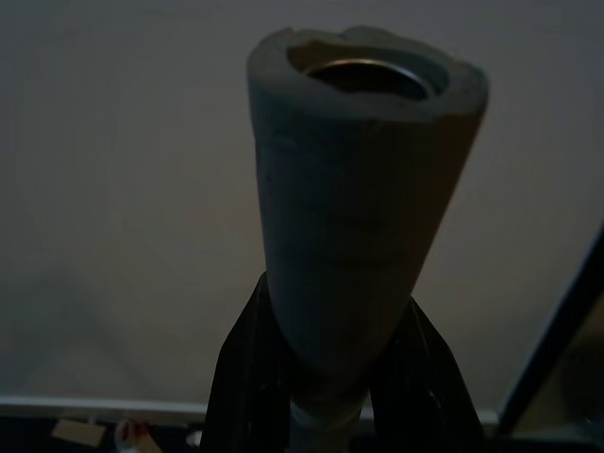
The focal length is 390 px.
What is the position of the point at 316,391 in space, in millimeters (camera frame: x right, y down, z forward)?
(3, 34, 78)

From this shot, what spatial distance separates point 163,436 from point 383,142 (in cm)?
77.9

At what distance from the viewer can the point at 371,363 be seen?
74 millimetres

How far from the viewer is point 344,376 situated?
0.242 ft

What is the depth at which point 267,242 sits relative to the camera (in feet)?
0.211

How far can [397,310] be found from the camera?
0.221 feet

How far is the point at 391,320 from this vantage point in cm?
6.7

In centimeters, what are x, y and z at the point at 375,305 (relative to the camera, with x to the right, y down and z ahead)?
(1.2, 1.3, 6.2)

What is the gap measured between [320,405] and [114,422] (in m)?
0.784

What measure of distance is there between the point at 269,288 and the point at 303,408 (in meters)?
0.032

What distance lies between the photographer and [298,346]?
0.227 ft

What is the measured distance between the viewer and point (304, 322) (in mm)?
65

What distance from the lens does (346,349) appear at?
6.8 centimetres

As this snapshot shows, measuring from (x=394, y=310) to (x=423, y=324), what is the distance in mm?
11

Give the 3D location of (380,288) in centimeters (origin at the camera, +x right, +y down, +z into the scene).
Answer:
(1.2, 1.0, 6.0)

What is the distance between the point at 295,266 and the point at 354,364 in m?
0.025

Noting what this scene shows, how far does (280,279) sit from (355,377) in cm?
2.7

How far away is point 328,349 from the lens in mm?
68
